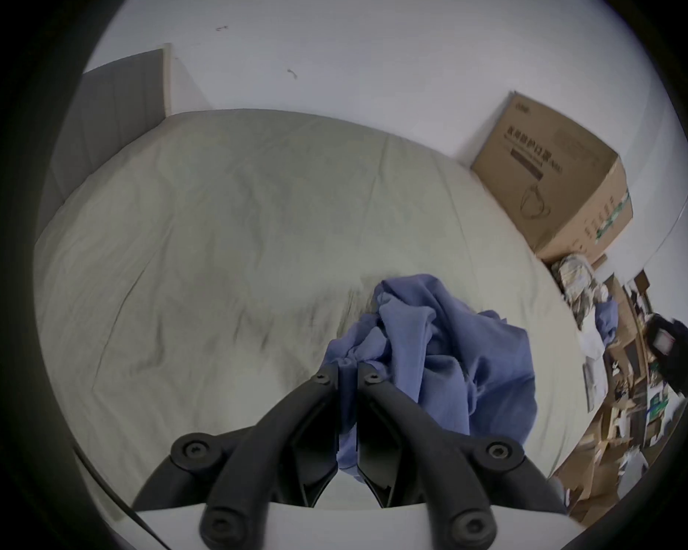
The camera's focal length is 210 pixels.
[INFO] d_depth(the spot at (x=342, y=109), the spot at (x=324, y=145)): 0.196 m
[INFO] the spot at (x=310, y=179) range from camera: 0.368 m
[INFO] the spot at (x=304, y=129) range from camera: 0.541 m
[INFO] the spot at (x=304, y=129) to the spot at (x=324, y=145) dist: 0.139 m
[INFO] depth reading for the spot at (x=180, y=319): 0.174 m
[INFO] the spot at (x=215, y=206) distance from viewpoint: 0.272 m
